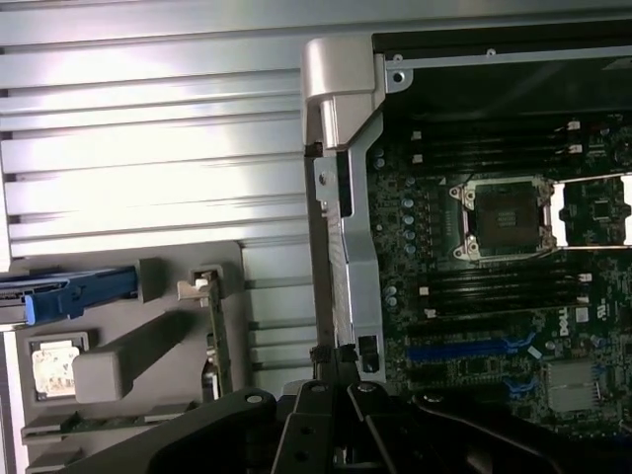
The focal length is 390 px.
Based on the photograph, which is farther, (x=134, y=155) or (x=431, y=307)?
(x=134, y=155)

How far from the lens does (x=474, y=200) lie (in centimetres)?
35.4

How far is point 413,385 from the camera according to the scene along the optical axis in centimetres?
35.8

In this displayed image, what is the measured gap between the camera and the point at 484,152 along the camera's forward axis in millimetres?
352

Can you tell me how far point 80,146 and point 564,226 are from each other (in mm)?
454

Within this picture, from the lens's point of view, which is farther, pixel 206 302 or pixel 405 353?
pixel 405 353

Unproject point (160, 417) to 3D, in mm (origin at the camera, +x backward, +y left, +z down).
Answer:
(-342, 137, 156)

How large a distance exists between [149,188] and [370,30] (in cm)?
26.0

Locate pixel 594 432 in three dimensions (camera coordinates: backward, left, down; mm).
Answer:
(-363, -265, 180)

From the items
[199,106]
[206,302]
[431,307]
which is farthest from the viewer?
[199,106]

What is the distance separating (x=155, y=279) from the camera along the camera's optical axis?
35.2cm

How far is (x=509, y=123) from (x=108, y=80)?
1.238ft

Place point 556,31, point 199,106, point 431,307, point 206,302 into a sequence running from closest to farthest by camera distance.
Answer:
1. point 556,31
2. point 206,302
3. point 431,307
4. point 199,106

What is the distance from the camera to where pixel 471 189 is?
0.353 metres

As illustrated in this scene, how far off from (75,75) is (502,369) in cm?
49.0

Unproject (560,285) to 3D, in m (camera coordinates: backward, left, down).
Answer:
(-0.356, -0.227, 0.041)

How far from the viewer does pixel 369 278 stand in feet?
0.669

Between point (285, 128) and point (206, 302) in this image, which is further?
point (285, 128)

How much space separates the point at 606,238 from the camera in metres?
0.359

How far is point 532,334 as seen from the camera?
1.130ft

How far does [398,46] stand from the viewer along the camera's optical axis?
20.2 centimetres

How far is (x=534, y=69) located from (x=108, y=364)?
0.304m

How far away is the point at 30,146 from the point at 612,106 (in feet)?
1.760
